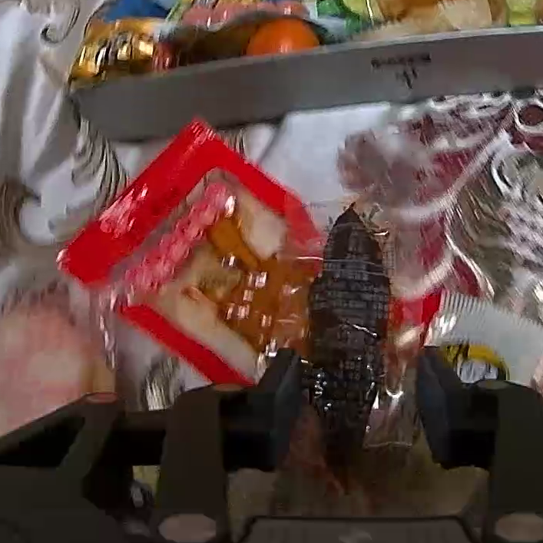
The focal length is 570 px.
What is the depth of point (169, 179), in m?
0.206
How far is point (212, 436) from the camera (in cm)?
7.7
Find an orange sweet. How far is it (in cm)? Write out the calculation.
Location: (280, 33)
Endpoints: (251, 38), (314, 31)
Size in pixels = √((314 - 251)² + (38 - 31)²) = 63 px
Actual size ≈ 2.9 cm
Distance = focal length × actual size / size in pixels = 570 × 2.9 / 63 = 26.2 cm
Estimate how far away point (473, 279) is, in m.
0.187
